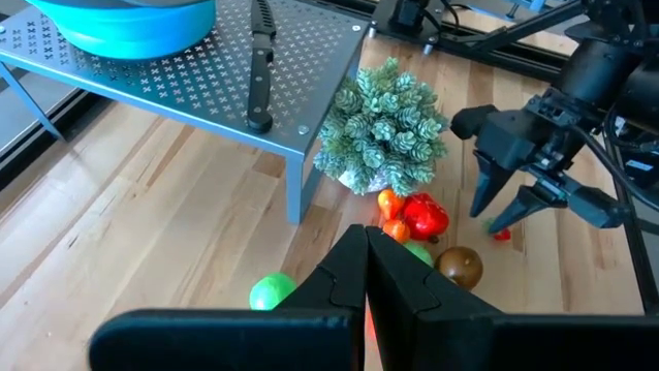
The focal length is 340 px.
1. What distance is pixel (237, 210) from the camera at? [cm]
38.7
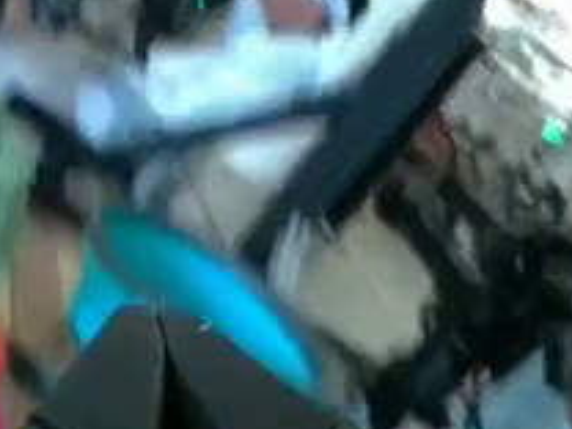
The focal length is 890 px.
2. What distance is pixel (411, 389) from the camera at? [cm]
96.5
